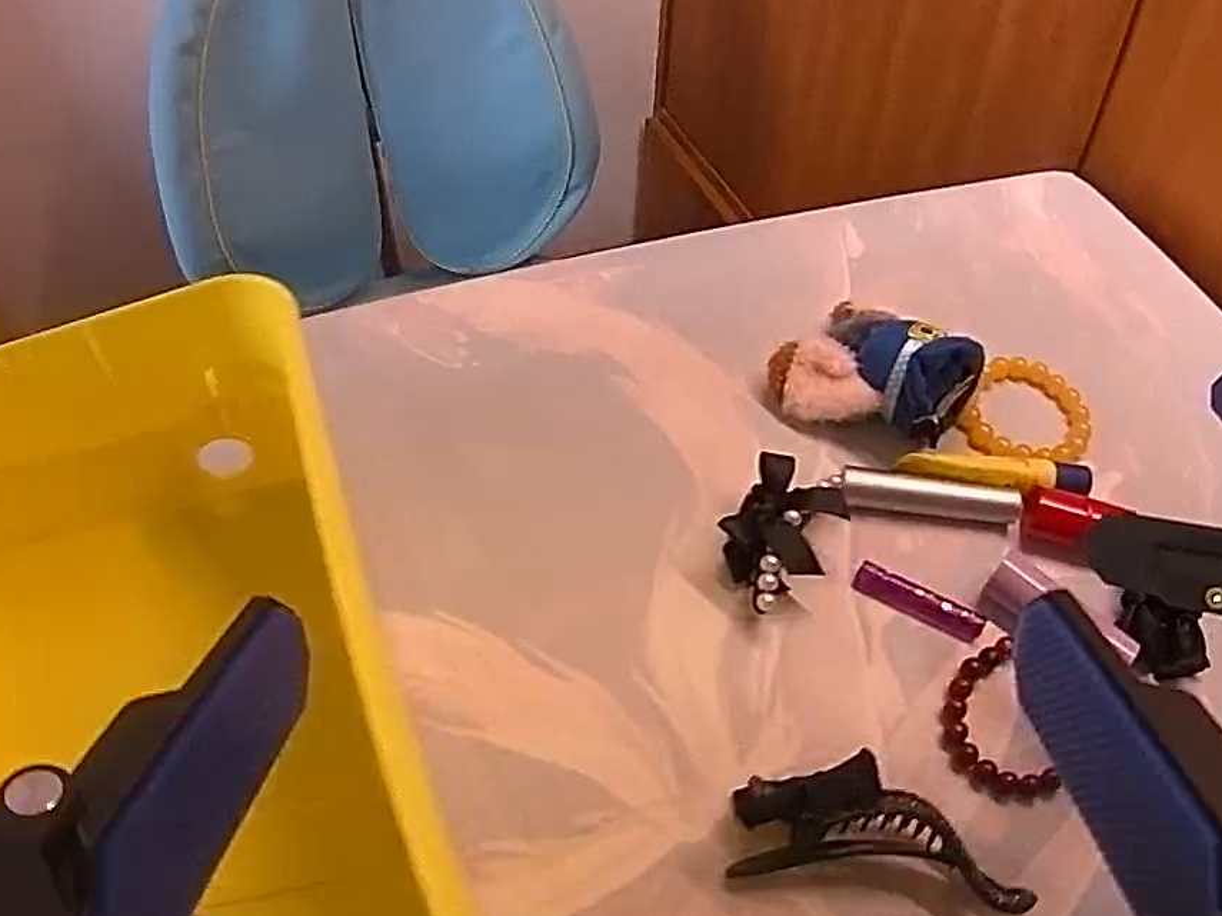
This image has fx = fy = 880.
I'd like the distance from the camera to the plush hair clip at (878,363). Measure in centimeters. 39.3
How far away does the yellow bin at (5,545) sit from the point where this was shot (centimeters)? 31.2
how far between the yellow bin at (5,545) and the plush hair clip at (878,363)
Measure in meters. 0.415
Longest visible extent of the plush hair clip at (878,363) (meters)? 0.100
